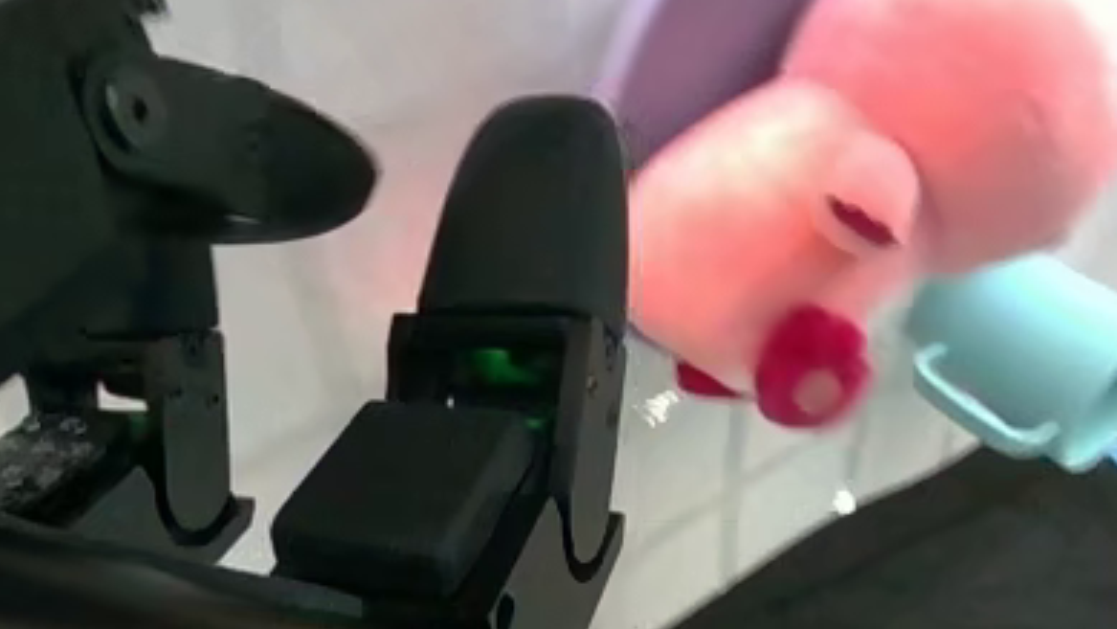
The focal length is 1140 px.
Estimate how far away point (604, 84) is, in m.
0.343
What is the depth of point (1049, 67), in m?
0.297
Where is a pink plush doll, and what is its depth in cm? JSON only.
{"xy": [980, 67], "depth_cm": 30.3}
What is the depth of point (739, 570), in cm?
61.3
